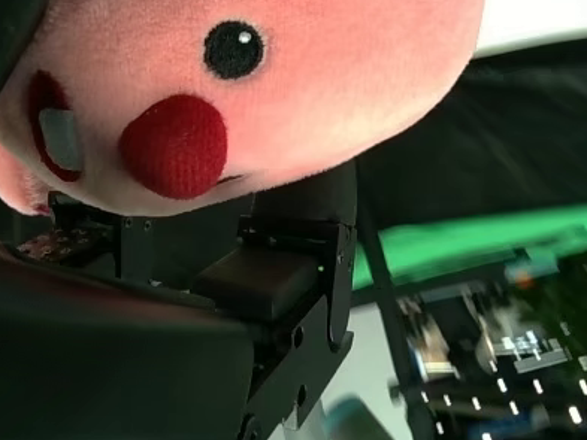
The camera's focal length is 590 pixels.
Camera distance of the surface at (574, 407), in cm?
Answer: 447.6cm
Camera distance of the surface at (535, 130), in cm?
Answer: 79.2cm
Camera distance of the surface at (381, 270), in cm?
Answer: 79.5cm
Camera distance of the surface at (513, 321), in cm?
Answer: 452.1cm
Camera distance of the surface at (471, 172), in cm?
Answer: 77.7cm
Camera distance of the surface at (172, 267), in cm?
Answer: 78.4cm
